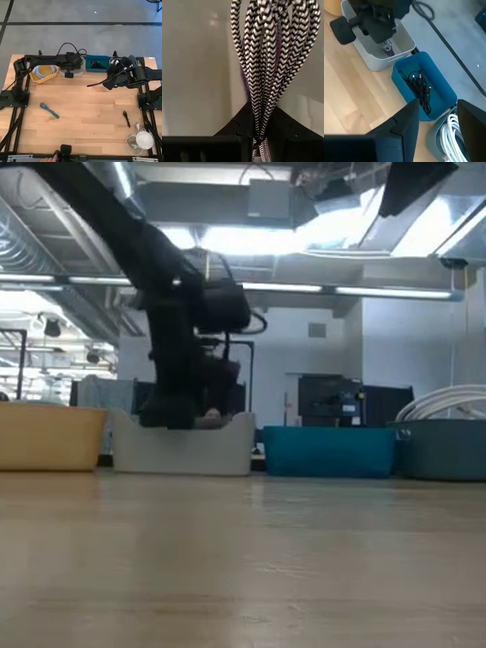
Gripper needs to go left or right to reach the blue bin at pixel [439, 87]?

Right

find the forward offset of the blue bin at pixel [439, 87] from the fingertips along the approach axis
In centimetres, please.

~34.2 centimeters

